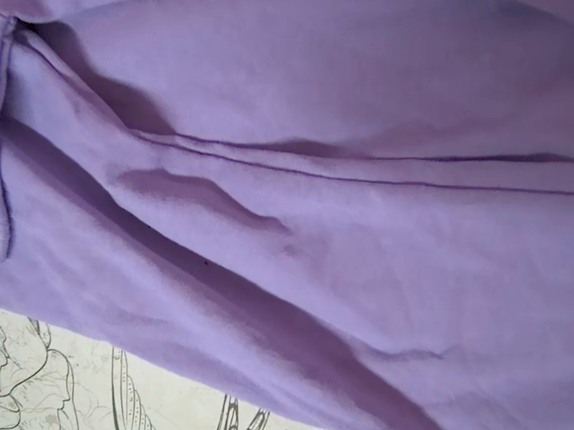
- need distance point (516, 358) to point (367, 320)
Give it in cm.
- 5.6 centimeters
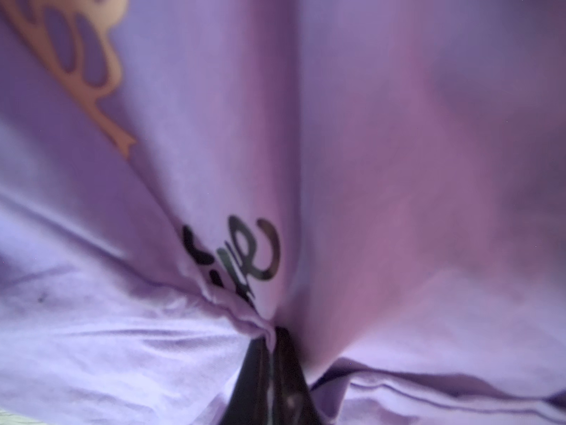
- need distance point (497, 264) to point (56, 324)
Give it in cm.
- 15.4 centimeters
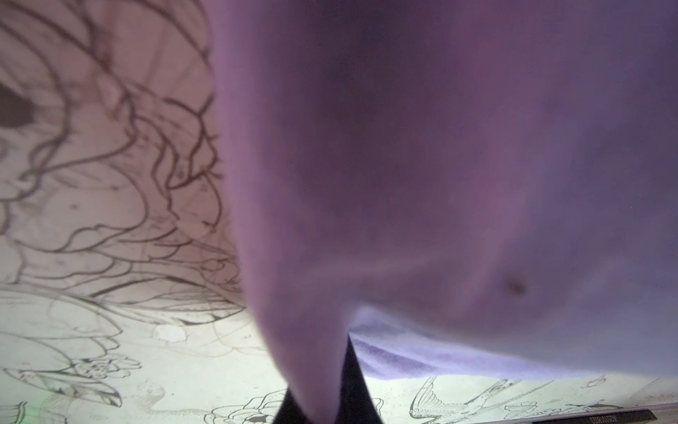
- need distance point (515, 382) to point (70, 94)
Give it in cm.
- 26.6 centimeters
